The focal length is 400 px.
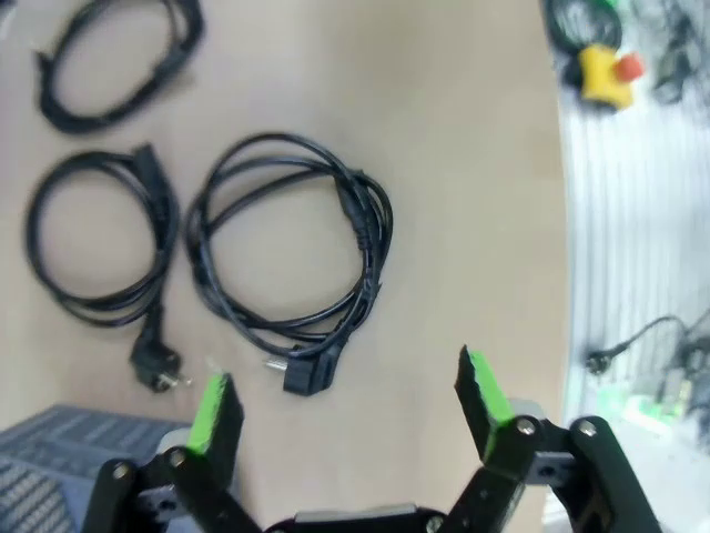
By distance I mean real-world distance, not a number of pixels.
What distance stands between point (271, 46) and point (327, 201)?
0.479ft

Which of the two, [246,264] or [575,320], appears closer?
[246,264]

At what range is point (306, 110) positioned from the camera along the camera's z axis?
0.305 meters

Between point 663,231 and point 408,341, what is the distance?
489mm

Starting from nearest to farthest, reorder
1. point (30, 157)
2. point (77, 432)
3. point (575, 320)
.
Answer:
point (77, 432) → point (30, 157) → point (575, 320)

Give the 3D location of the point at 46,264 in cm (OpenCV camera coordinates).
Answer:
(-28.3, -0.7, 28.8)

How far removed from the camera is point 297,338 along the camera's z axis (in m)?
0.310

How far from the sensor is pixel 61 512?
0.278 metres

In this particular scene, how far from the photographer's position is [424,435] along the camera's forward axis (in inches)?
12.91

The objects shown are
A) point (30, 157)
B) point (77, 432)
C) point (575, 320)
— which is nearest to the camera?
point (77, 432)

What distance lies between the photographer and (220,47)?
0.295m

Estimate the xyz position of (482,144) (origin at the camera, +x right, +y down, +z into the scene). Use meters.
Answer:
(0.106, -0.108, 0.320)

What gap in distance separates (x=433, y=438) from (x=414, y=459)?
26 mm

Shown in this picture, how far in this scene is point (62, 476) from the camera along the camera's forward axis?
181 mm

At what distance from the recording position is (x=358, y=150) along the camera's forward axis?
0.311 meters

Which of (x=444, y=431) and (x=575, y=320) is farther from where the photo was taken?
(x=575, y=320)

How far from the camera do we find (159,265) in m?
0.285

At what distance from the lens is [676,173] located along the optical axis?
50.1cm

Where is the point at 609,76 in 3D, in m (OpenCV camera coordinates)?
(0.340, -0.264, 0.421)

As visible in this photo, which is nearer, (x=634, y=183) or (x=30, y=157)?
(x=30, y=157)

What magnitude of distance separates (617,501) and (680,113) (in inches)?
29.35

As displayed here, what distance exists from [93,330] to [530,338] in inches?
15.17

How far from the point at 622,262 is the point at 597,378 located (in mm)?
169
